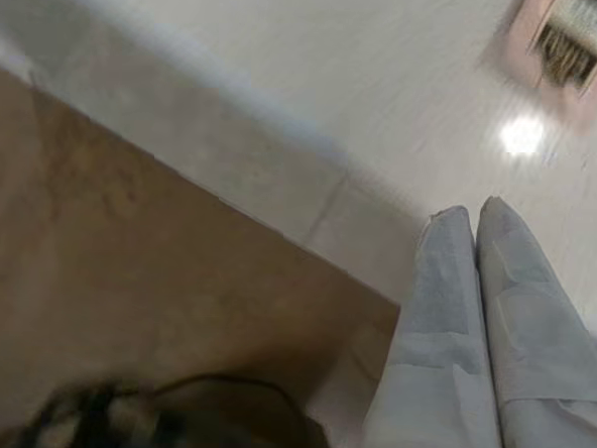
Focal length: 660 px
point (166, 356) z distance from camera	118.3 cm.
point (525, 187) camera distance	43.8 cm.
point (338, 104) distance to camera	41.8 cm.
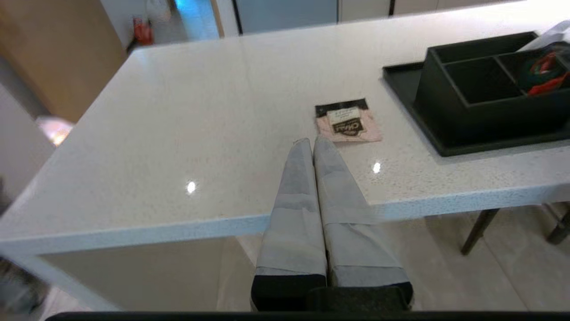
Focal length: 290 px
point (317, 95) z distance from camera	52.1 cm.
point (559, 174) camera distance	35.0 cm.
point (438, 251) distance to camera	122.3 cm.
